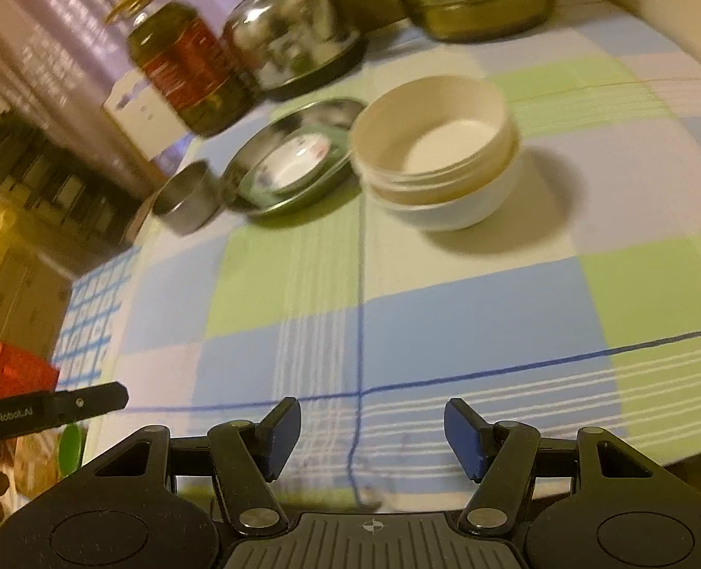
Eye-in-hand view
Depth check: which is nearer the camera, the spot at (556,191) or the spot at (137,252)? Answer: spot at (556,191)
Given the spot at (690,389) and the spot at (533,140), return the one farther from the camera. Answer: spot at (533,140)
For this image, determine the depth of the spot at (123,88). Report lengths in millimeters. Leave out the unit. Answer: 1296
